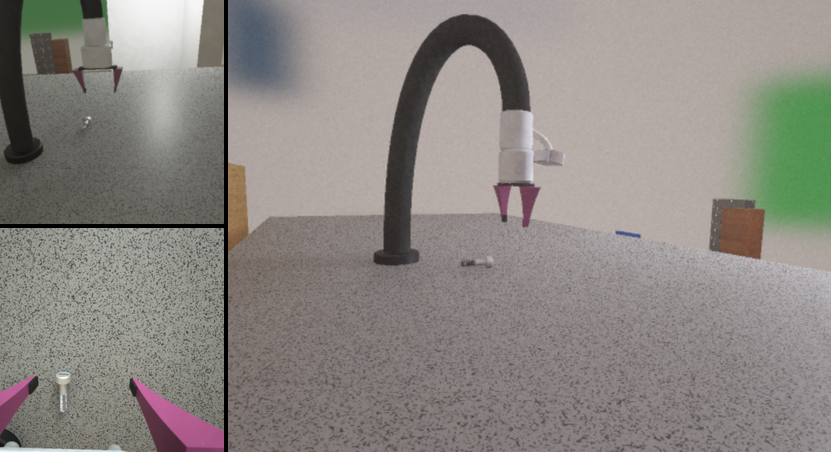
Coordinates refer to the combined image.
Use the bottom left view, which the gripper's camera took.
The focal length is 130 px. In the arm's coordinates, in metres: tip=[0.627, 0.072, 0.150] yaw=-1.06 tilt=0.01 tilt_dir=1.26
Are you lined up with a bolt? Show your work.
Bolt: pixel (63, 381)
Spot straight below the gripper: (89, 354)
Error right in the image ≈ -0.037 m
Error up in the image ≈ -0.035 m
Image right, in the arm's axes = (cos(yaw), sin(yaw)) = (cos(-1.06), sin(-1.06)) = (0.489, -0.872)
Image up, in the arm's axes = (-sin(yaw), cos(yaw)) = (0.872, 0.489)
Move = error right * image right + error up * image up = -0.037 * (0.489, -0.872) + (-0.035) * (0.872, 0.489) = (-0.049, 0.015) m
Goal = tip + move = (0.627, 0.072) + (-0.049, 0.015) = (0.578, 0.087) m
Distance to move = sqrt((-0.049)^2 + 0.015^2) = 0.051 m
Lined up (within 0.02 m)? 0.051 >= 0.02, so no
